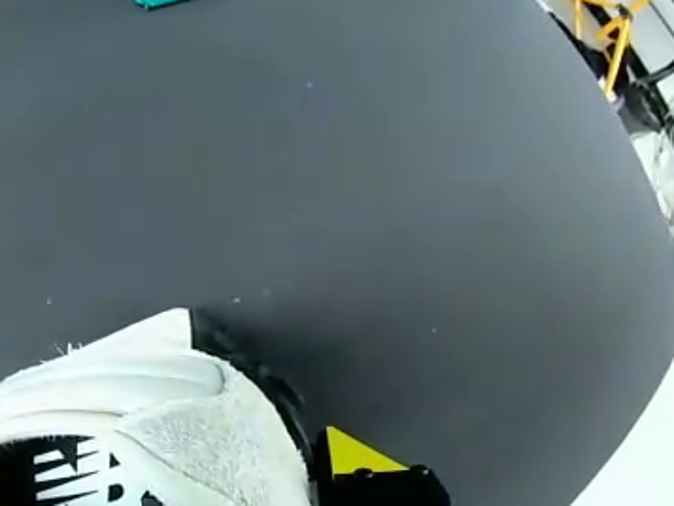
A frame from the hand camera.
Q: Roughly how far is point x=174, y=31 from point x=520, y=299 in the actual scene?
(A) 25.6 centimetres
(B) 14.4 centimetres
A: A
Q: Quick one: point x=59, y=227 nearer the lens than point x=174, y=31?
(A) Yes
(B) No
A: A
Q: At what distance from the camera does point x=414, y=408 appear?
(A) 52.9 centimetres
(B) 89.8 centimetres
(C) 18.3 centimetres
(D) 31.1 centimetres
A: C
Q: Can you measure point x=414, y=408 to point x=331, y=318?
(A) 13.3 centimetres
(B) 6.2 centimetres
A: B
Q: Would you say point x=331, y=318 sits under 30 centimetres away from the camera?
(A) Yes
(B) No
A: A
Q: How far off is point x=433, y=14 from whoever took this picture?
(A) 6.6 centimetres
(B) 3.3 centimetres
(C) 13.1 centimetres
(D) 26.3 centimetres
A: D
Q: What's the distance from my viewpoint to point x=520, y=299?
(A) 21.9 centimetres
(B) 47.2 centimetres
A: A
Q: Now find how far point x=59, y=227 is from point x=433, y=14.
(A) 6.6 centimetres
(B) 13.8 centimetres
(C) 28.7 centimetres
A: C
